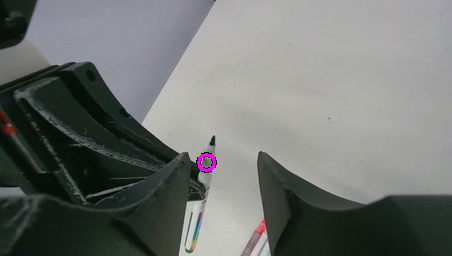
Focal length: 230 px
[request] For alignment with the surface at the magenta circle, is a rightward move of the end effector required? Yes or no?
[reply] No
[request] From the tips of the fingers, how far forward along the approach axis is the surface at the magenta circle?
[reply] 0.005 m
